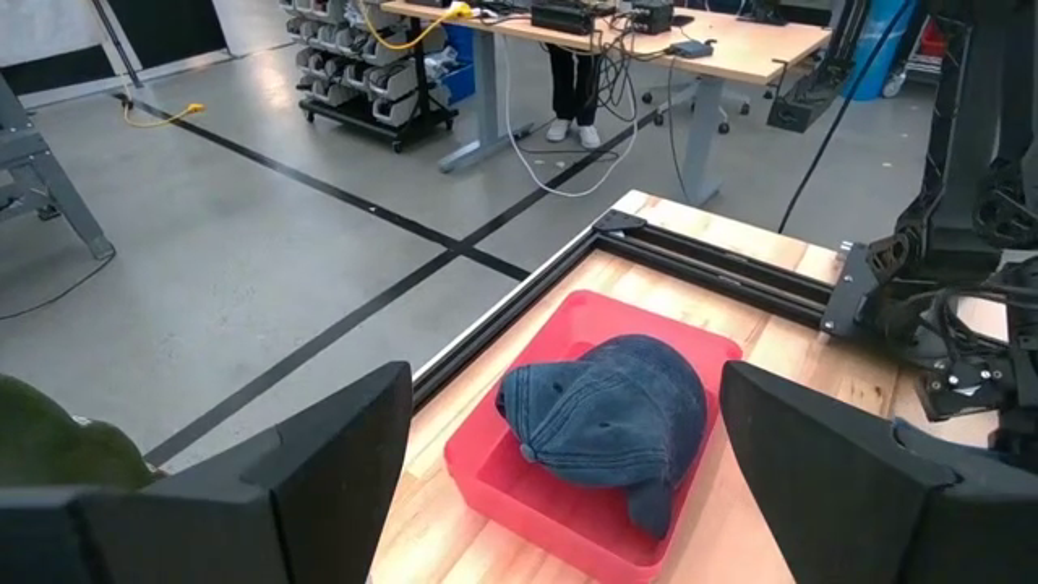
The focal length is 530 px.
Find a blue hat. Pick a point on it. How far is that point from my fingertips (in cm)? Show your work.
Where the fingertips would meet: at (572, 388), depth ≈ 11.0 cm
Blue hat: at (609, 414), depth ≈ 42.6 cm
Forward = object depth − fingertip depth = 42.6 − 11.0 = 31.6 cm
Right of the fingertips ≈ 5.9 cm
Down from the fingertips ≈ 7.6 cm
Distance = √(forward² + right² + down²) = √(31.6² + 5.9² + 7.6²) = 33.0 cm
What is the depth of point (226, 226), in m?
2.517
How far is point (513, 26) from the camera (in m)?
2.172
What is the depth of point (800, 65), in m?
1.827
